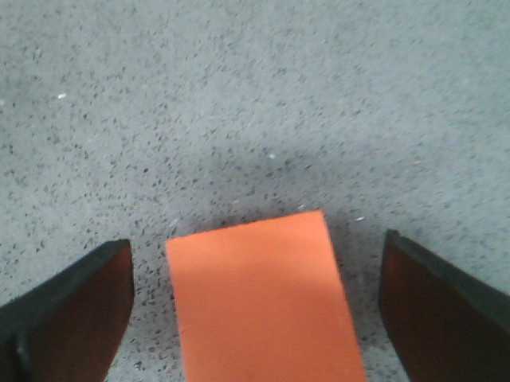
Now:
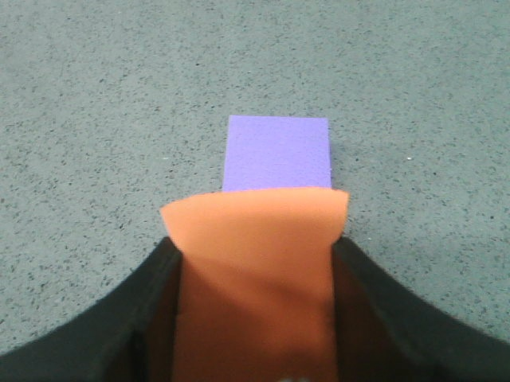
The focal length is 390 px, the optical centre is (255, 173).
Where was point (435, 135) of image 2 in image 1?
[101, 62]
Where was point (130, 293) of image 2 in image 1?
on the gripper
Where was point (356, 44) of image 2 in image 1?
out of view
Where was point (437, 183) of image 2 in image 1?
[85, 129]
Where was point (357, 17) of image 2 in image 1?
out of view
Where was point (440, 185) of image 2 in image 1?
[89, 131]
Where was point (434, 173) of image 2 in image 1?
[86, 114]
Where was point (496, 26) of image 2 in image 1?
out of view
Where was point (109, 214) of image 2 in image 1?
out of view
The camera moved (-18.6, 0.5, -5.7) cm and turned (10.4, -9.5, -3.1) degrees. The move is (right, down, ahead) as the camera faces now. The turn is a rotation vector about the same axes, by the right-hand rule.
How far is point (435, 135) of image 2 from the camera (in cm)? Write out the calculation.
Same point in image 1: (101, 62)
Lens distortion: small
Corrected for the turn = (101, 62) rotated by (-10.4, 9.5, 3.1) degrees = (180, 133)
Parallax in x = 180 - 435 = -255 px
Pixels from centre = 180 - 255 = -75 px
Depth = (focal length × move right - pixels from centre × move ahead) / parallax = (390 × (-18.6) - (-75) × (-5.7)) / (-255) = (-7254 - 427.5) / (-255) = -7681.5 / (-255) = 30.1 cm
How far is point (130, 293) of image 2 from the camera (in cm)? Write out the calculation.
Same point in image 1: it moves with the camera, so can't triangulate
Estimated depth ≈ 8.5 cm
